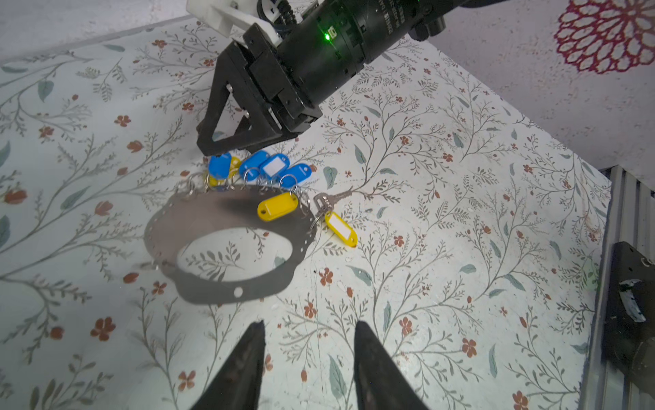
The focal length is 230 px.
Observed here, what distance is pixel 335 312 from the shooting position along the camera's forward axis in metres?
0.233

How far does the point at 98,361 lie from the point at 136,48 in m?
0.367

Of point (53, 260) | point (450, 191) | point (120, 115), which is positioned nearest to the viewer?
point (53, 260)

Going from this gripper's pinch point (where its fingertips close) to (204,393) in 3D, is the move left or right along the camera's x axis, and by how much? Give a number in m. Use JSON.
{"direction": "left", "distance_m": 0.024}

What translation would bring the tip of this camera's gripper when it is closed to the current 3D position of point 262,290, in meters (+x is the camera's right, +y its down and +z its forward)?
(-0.044, 0.030, 0.133)

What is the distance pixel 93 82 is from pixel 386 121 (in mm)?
408

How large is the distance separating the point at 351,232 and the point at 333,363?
12.4cm

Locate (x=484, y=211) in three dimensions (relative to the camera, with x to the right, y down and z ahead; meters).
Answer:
(0.260, 0.012, 0.336)

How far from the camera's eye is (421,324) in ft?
0.807

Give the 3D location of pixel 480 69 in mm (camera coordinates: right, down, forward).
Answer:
(408, -294, 540)

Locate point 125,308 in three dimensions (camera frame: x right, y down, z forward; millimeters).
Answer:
(-157, 86, 198)

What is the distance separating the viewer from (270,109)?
7.16 inches

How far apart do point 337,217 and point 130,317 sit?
0.212 m

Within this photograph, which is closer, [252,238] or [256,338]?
[256,338]

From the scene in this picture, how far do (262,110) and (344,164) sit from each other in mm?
170

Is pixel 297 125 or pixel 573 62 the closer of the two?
pixel 297 125

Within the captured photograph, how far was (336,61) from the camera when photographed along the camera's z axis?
0.175 m

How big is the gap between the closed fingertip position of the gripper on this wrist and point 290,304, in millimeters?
141

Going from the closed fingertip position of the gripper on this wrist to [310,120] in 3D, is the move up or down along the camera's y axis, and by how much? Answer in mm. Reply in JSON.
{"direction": "up", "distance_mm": 119}

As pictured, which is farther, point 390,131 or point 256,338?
point 390,131

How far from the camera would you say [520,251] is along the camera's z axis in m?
0.318

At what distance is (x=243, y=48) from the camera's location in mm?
168

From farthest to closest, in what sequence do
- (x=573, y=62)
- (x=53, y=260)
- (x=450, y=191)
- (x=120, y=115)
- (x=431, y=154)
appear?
(x=573, y=62), (x=431, y=154), (x=450, y=191), (x=120, y=115), (x=53, y=260)

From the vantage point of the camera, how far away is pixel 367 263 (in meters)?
0.263

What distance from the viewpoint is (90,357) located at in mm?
180

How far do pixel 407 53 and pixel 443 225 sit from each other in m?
0.370

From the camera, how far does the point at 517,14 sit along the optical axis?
1.504ft
